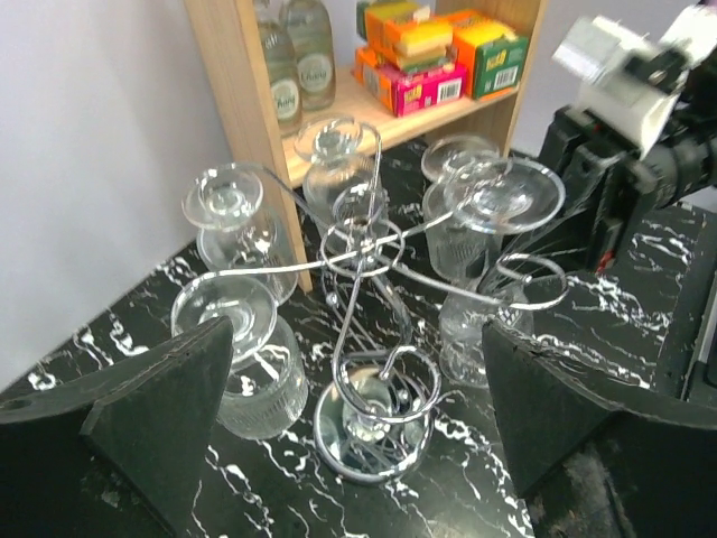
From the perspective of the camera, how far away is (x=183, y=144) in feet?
2.143

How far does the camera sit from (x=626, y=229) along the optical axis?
0.278 meters

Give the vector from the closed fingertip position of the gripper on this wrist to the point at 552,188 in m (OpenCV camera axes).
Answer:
(0.120, -0.071, 0.116)

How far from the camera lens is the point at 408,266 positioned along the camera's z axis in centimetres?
70.0

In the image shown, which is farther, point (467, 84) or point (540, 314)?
point (540, 314)

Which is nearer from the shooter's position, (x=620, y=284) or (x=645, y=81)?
(x=645, y=81)

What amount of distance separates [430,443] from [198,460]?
45.1 cm

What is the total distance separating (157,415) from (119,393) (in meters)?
0.015

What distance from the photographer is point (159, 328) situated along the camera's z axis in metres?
0.643

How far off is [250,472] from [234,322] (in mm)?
348

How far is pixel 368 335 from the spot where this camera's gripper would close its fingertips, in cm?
47.6

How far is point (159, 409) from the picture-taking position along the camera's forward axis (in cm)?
9.5

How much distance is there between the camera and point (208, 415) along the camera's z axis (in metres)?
0.127

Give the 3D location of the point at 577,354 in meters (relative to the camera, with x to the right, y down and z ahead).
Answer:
(0.293, 0.110, 0.585)

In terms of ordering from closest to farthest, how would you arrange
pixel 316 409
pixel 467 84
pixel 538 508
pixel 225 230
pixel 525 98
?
pixel 538 508 → pixel 225 230 → pixel 316 409 → pixel 467 84 → pixel 525 98

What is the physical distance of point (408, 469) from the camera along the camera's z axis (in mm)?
504

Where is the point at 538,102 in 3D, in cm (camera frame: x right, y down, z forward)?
(34.0, -32.6, 82.8)

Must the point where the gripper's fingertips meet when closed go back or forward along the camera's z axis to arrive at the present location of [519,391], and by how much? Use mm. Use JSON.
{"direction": "back", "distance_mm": 35}

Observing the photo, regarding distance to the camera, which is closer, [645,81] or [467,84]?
[645,81]

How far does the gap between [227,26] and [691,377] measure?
26.85 inches

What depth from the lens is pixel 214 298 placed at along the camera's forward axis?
9.67 inches

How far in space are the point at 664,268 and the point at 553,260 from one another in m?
0.496

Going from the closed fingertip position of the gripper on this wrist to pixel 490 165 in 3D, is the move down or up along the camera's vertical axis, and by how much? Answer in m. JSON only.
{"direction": "up", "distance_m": 0.090}

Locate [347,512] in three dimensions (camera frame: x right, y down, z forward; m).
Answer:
(-0.014, 0.265, 0.480)

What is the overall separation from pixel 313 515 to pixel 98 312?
44.5cm

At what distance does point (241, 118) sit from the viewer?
1.693 feet

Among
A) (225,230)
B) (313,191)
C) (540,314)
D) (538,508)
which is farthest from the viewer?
(540,314)
